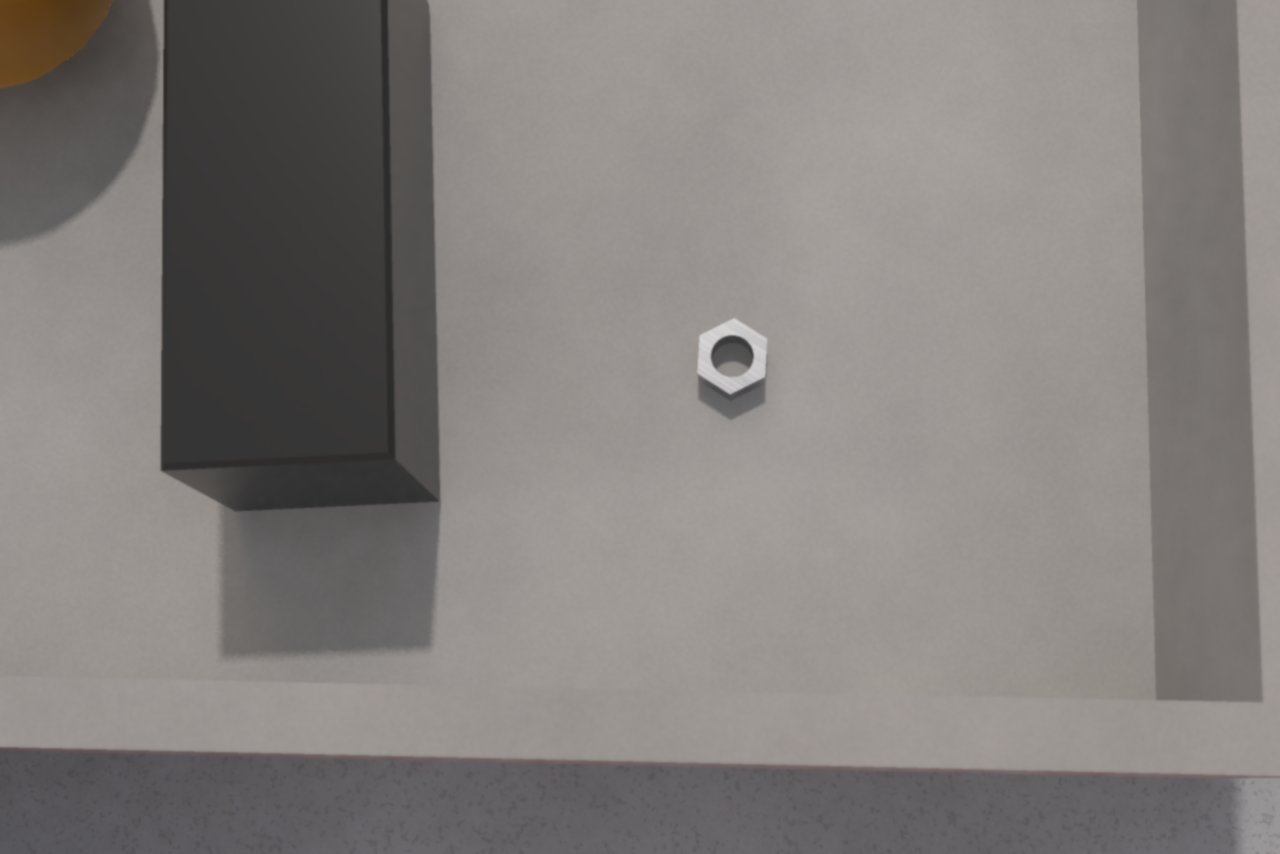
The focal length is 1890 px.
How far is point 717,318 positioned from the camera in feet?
1.205

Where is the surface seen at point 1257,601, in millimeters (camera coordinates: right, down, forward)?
(92, 26, 282)

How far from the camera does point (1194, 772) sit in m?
0.277

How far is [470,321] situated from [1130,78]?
13.8cm

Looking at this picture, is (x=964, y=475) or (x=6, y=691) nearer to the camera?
(x=6, y=691)

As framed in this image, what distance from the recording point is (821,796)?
13.87 inches

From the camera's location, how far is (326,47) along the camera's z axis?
328mm

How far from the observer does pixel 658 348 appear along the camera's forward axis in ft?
1.203

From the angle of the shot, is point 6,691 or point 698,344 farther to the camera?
point 698,344

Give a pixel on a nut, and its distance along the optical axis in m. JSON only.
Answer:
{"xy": [724, 337], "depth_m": 0.360}

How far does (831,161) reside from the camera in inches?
14.64

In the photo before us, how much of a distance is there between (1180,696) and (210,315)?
0.591 ft

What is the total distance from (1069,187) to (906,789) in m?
0.120

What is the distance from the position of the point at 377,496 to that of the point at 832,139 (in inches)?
4.46

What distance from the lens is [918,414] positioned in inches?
14.24

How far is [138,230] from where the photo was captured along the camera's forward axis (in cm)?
37.7

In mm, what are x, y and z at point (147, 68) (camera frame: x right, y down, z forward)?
(-100, -73, 383)

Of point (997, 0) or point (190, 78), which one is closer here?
point (190, 78)
